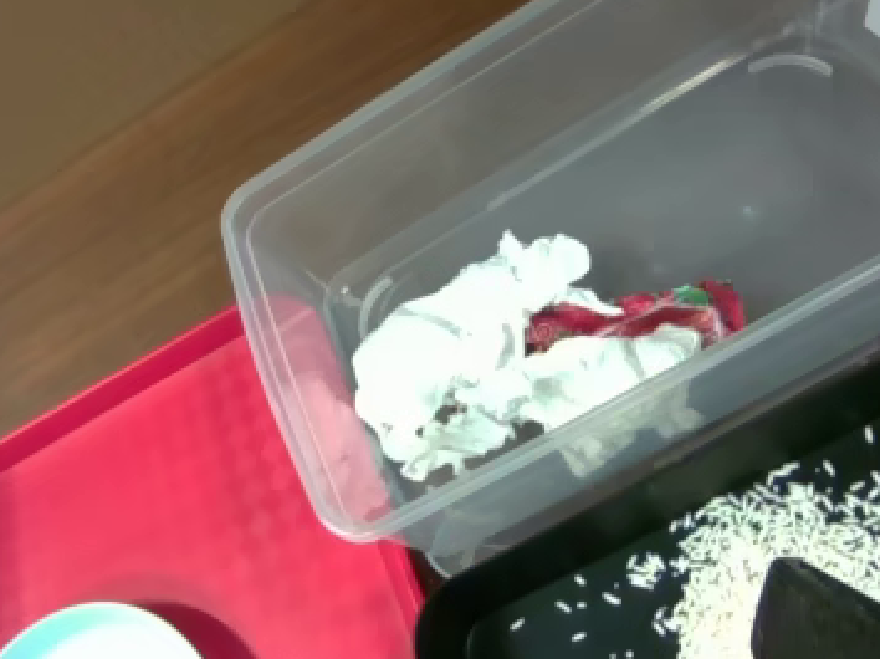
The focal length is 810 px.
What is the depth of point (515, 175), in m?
0.44
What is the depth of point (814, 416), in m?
0.32
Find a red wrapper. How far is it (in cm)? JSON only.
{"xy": [704, 309], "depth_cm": 34.4}
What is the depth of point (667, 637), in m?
0.32
